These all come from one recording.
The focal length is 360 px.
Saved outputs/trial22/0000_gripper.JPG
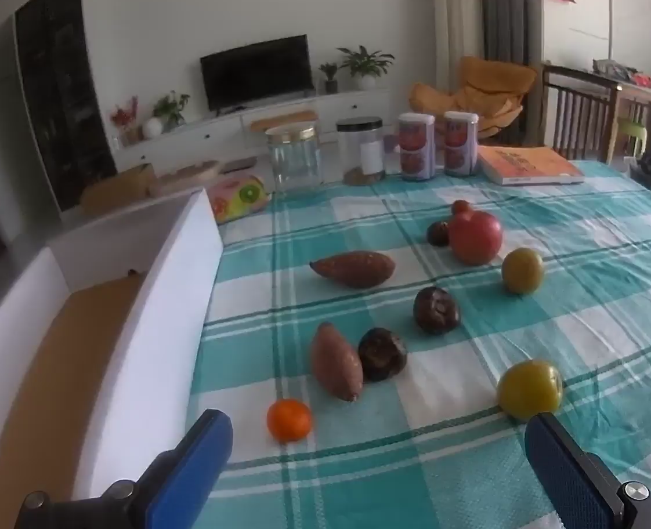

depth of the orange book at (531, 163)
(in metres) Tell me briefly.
Roughly 0.605 m from the viewpoint.
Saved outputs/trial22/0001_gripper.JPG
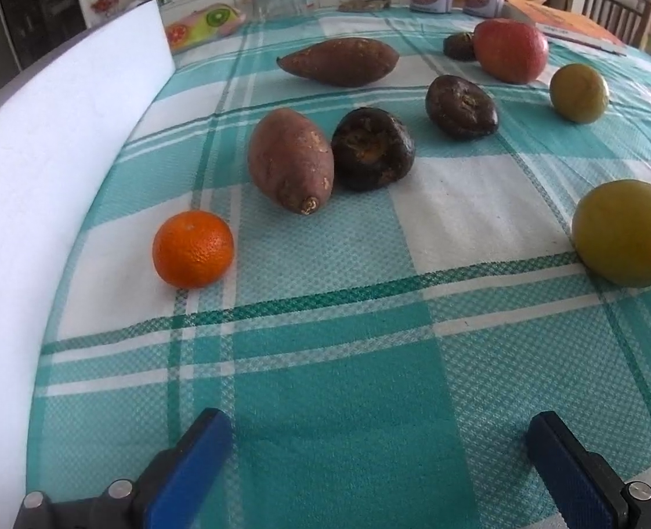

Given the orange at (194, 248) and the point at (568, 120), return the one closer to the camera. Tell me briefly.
The orange at (194, 248).
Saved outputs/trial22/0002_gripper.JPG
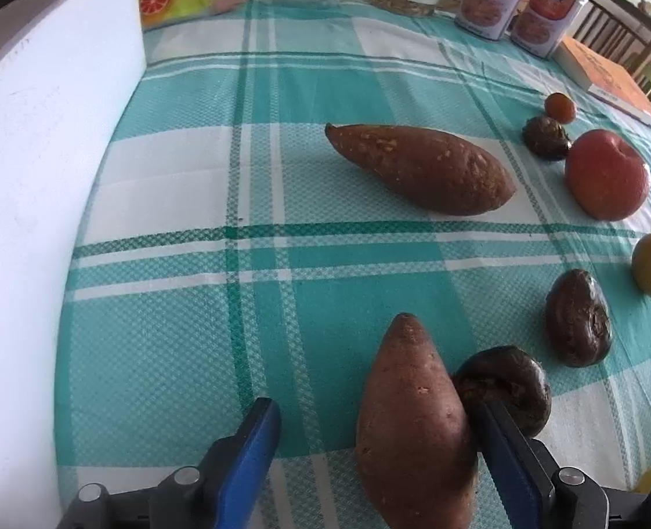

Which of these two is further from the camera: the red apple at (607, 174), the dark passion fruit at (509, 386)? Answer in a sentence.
It would be the red apple.
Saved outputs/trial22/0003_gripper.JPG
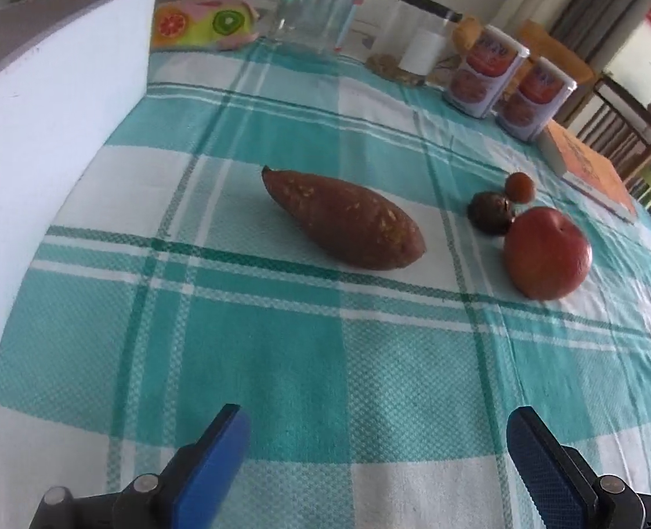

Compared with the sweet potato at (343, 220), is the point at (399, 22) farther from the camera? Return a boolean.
True
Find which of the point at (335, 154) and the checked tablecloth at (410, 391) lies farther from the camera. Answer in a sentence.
The point at (335, 154) is further.
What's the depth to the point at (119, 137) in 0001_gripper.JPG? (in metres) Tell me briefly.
0.240 m, roughly.
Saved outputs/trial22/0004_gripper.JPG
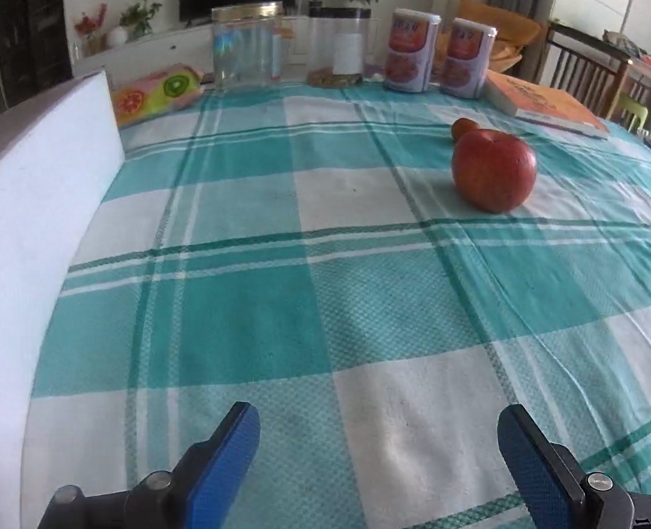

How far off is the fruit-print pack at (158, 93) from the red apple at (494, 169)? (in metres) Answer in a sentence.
That's roughly 0.391 m.
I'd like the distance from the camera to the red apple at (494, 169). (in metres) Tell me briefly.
Estimated at 0.222 m.
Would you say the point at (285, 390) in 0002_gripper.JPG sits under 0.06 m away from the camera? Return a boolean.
False
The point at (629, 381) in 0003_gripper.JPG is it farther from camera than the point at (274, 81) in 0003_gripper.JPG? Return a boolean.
False
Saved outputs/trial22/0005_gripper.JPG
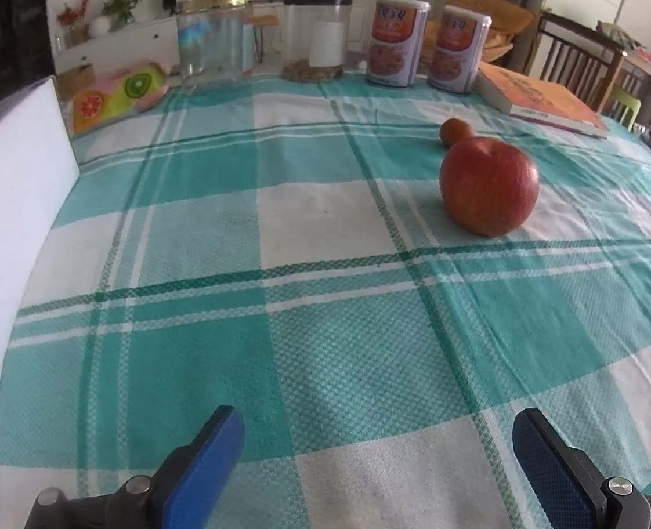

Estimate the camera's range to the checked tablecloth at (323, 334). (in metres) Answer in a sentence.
The checked tablecloth at (323, 334) sits about 0.164 m away.
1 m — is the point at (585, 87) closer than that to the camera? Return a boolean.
False
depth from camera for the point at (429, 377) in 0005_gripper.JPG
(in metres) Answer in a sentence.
Its depth is about 0.151 m.
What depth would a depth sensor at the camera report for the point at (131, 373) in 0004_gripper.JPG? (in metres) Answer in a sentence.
The point at (131, 373) in 0004_gripper.JPG sits about 0.154 m away.
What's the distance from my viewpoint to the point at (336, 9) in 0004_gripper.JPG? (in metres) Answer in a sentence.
I'd estimate 0.382 m.
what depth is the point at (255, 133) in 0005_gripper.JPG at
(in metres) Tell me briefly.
0.300 m from the camera.
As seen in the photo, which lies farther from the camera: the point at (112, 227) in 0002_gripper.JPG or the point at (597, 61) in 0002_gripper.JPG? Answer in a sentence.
I think the point at (597, 61) in 0002_gripper.JPG.
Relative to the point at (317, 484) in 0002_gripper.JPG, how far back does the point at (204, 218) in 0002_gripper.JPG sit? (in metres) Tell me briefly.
Looks like 0.050 m.
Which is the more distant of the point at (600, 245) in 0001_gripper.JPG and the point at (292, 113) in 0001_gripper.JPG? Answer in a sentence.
The point at (292, 113) in 0001_gripper.JPG is farther.
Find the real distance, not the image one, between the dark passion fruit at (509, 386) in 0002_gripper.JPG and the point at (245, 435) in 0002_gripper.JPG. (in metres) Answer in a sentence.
I'd say 0.092 m.
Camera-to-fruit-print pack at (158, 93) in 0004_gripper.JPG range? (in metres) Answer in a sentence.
That's 0.377 m.
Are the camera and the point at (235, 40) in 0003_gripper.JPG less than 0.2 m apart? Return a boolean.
False
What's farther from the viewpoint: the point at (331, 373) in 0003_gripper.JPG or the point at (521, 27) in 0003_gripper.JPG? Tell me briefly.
Looks like the point at (521, 27) in 0003_gripper.JPG.
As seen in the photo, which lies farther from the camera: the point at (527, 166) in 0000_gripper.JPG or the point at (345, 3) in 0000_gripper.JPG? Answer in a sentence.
The more distant is the point at (345, 3) in 0000_gripper.JPG.
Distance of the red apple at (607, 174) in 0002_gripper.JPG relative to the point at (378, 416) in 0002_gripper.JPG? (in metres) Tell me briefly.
About 0.209 m.
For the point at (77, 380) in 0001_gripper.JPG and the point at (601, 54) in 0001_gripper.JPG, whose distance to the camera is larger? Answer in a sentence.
It would be the point at (601, 54) in 0001_gripper.JPG.
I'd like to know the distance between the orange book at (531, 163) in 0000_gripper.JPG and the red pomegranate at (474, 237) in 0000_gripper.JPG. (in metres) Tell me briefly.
Roughly 0.372 m.
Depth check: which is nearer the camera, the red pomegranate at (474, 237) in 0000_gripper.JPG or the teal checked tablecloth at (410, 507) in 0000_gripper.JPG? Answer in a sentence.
Pretty sure it's the teal checked tablecloth.
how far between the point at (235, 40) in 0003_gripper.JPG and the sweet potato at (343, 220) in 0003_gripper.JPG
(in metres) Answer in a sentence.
I get 0.282 m.
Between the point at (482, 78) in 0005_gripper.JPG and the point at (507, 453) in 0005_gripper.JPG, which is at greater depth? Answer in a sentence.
The point at (482, 78) in 0005_gripper.JPG is farther.
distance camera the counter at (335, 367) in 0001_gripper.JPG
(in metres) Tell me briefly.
Estimated at 0.119 m.
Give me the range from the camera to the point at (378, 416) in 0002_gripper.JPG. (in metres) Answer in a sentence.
It's about 0.100 m away.
